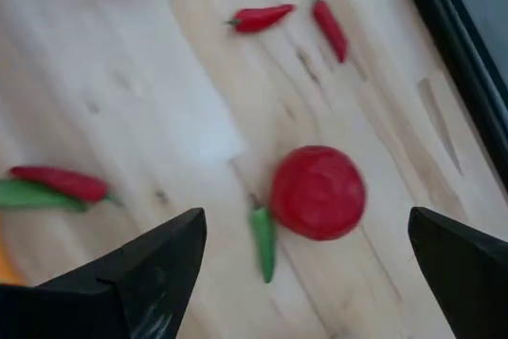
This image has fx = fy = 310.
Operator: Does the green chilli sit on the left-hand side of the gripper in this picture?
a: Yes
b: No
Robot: a
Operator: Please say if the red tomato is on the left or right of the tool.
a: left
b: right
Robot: b
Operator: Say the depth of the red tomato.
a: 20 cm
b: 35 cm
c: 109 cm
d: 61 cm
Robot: a
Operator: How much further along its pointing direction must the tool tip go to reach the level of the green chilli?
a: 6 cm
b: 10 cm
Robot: b
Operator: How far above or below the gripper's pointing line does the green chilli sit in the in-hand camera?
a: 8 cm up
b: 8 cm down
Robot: b
